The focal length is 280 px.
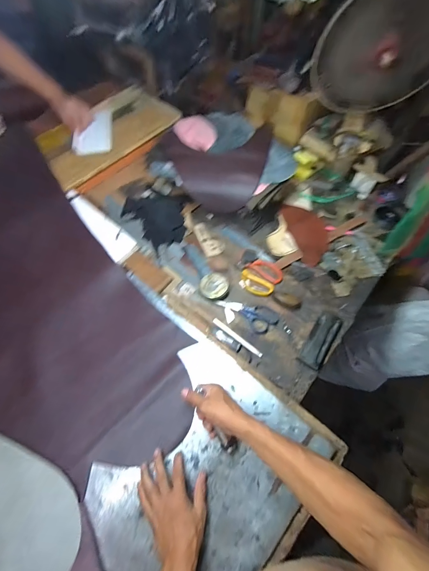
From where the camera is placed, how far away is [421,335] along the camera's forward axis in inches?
38.49

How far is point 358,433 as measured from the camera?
1.385 meters

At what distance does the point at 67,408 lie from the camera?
0.597 meters

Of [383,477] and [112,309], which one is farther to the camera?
[383,477]

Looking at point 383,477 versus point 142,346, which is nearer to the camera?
point 142,346

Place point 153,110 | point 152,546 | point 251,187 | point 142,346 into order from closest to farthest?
point 152,546 < point 142,346 < point 251,187 < point 153,110

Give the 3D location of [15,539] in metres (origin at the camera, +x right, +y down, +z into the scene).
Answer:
(-0.339, 0.434, 0.480)

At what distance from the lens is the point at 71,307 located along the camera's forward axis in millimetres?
702

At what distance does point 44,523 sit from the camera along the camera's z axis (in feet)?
1.611

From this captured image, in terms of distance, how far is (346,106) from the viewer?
3.019 ft

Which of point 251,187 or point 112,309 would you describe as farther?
point 251,187

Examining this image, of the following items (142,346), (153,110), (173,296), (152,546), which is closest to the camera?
(152,546)

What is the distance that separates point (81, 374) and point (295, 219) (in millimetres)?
734

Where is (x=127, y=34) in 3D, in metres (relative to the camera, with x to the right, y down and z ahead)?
(-0.316, -0.915, 1.024)

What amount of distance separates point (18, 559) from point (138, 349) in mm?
386

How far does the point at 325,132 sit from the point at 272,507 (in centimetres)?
108.1

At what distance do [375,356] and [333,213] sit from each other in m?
0.615

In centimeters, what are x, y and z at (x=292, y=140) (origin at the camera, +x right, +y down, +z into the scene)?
(28.4, -53.0, 102.5)

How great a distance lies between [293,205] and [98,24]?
138.3 cm

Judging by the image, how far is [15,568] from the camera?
0.456 m

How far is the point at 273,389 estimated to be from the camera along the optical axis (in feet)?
1.948

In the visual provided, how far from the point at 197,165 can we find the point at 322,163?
1.458 feet

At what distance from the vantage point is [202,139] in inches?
34.09
